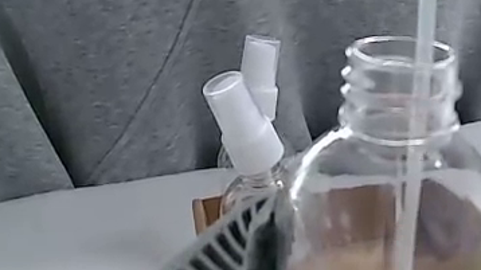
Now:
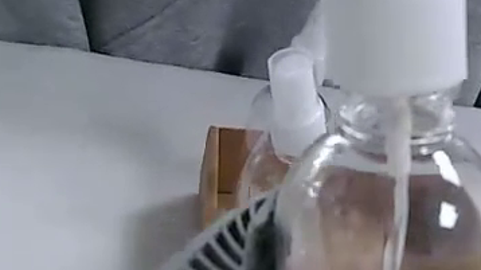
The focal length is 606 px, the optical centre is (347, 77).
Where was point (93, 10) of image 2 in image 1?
[65, 146]
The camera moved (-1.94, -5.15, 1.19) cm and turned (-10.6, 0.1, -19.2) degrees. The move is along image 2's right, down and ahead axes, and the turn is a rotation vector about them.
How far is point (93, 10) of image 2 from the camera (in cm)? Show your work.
Match in image 1: (65, 146)
Lens distortion: small
With the camera's turn undone = (65, 146) rotated by (10.6, -0.1, 19.2) degrees = (72, -62)
Disparity in y = -62 − 10 = -72 px
Pixels from centre = -62 − 77 = -139 px
Depth = (focal length × move down − pixels from centre × move ahead) ÷ disparity = (606 × (-5.15) − (-139) × 1.19) ÷ (-72) = (-3120.9 − (-165.41)) ÷ (-72) = -2955.49 ÷ (-72) = 41.0 cm
